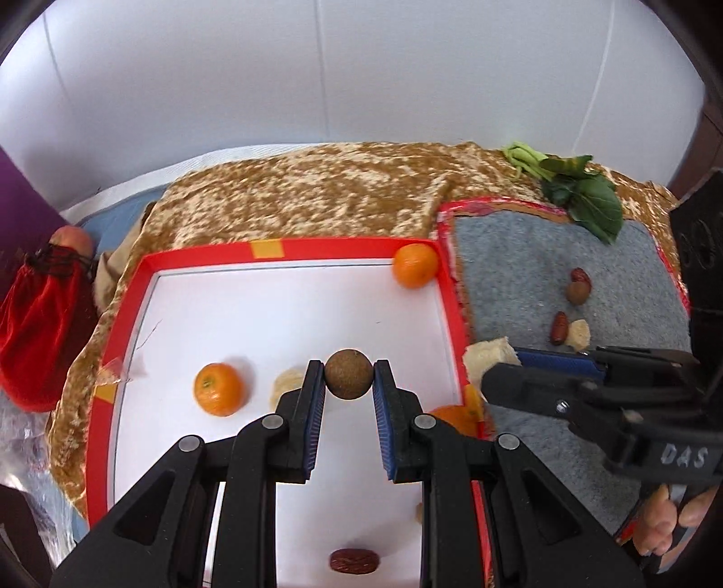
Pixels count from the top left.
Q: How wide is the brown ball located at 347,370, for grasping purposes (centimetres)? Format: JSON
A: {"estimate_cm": 2.0}
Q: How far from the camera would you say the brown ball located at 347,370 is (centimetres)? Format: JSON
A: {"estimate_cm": 11.0}
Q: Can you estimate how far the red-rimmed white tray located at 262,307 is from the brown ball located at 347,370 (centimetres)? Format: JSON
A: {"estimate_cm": 11.7}
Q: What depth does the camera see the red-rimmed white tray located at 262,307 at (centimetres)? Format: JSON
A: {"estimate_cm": 20.5}
